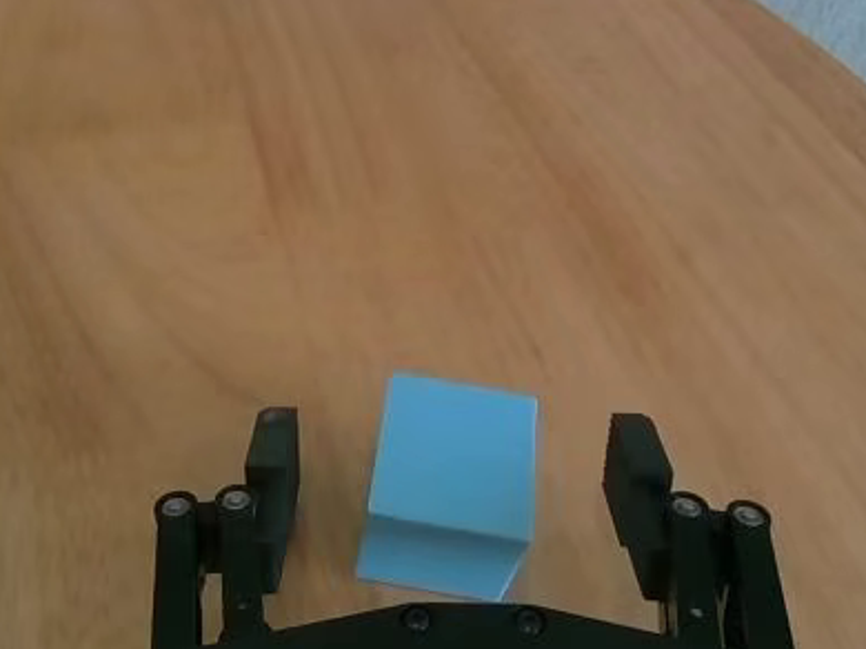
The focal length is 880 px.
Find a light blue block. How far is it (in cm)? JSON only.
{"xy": [449, 481], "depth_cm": 16.0}
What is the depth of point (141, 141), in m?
0.258
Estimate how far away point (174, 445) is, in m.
0.191
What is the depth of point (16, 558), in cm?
17.0
